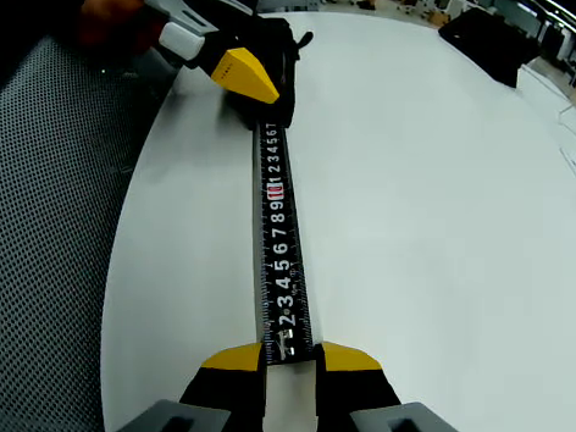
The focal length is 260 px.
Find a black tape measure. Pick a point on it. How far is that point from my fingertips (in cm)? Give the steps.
Where the fingertips would meet: at (299, 332), depth ~ 12.5 cm
Black tape measure: at (287, 339), depth ~ 10.8 cm
Forward = object depth - fingertip depth = 10.8 - 12.5 = -1.7 cm
Right of the fingertips ~ -0.6 cm
Down from the fingertips ~ -0.5 cm
Straight-line distance = sqrt(forward**2 + right**2 + down**2) = sqrt((-1.7)**2 + (-0.6)**2 + (-0.5)**2) = 1.9 cm
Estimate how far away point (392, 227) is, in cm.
16.2
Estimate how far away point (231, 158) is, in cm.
19.2
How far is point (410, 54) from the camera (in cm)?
31.9
